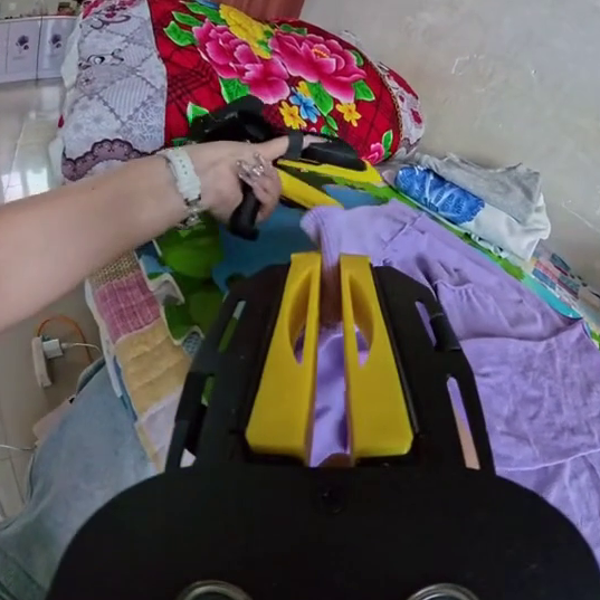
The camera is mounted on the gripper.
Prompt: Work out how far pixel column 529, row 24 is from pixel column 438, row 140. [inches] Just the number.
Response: 24.9

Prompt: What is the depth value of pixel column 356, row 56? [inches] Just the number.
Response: 36.4

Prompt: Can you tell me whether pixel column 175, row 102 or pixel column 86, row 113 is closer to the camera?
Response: pixel column 86, row 113

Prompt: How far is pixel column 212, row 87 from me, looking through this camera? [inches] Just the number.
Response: 22.4

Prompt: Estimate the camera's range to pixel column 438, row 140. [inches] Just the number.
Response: 45.1

